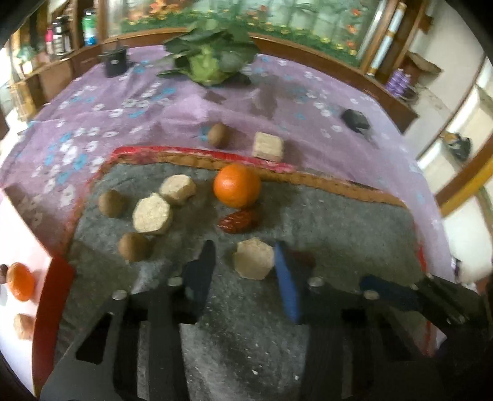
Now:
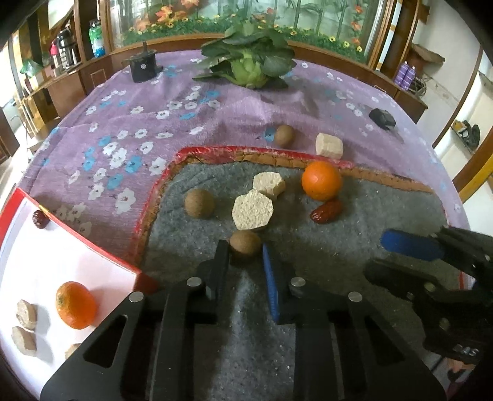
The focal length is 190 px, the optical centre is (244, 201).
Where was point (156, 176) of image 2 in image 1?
[92, 174]
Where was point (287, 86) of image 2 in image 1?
[250, 82]
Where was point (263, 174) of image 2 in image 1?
[176, 176]
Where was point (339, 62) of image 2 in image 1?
[330, 64]
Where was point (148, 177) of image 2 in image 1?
[89, 174]
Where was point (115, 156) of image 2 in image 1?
[68, 153]
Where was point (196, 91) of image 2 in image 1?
[154, 88]
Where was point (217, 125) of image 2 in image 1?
[153, 125]
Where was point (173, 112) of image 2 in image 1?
[126, 110]
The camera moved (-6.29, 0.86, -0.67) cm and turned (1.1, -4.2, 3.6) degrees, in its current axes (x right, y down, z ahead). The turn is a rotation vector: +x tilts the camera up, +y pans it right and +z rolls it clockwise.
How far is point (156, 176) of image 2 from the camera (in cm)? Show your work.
Same point in image 1: (92, 174)
Lens distortion: too large to triangulate
Estimated depth: about 16.9 cm
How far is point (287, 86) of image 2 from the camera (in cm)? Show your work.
Same point in image 1: (250, 82)
Lens distortion: too large to triangulate
Estimated depth: about 31.4 cm
